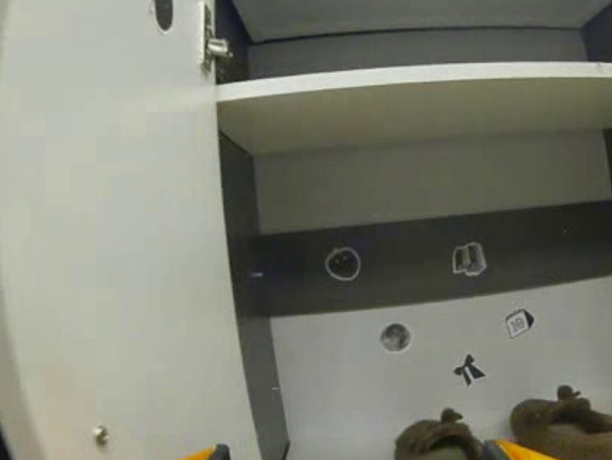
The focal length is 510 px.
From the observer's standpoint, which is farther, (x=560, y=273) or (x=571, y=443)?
(x=560, y=273)

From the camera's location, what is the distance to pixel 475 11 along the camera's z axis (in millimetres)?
553

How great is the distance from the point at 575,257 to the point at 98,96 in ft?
1.922

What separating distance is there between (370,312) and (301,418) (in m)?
0.175

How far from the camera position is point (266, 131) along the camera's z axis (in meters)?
0.473

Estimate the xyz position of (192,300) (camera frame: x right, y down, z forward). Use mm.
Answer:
(-71, 49, 304)

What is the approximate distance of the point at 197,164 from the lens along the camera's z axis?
33.9cm

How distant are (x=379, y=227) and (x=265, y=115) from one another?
24.2 centimetres

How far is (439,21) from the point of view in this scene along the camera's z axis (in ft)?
1.943

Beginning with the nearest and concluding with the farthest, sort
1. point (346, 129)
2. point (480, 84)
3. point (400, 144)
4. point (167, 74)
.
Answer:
point (167, 74) → point (480, 84) → point (346, 129) → point (400, 144)

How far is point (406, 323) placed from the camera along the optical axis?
58.4cm

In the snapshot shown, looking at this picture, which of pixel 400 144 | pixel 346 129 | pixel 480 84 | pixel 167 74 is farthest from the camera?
pixel 400 144

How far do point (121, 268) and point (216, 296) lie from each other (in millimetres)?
142

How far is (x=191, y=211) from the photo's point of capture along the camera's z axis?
320 mm

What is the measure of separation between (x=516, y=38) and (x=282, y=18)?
13.22 inches

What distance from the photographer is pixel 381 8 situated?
1.773ft

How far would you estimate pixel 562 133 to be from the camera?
59.0 cm

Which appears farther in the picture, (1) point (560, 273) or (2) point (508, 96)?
(1) point (560, 273)

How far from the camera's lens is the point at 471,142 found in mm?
593

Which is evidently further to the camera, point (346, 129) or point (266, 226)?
point (266, 226)

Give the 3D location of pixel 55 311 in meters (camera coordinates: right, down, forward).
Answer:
(-0.087, 0.031, 0.157)

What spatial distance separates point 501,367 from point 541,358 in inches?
2.28

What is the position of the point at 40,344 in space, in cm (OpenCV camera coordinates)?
(-8.7, 4.1, 14.3)
